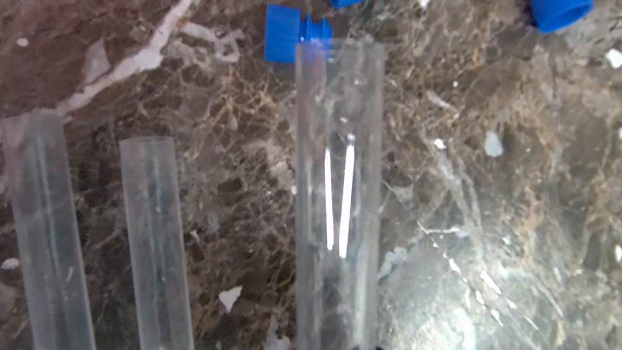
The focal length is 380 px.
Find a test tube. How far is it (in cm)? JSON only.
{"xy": [34, 138], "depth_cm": 12.0}
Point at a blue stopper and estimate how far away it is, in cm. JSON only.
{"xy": [561, 0], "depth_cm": 11.6}
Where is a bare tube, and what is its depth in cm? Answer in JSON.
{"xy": [344, 334], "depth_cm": 10.3}
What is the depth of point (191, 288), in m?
0.122
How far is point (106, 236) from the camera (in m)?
0.122
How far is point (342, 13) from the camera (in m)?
0.126
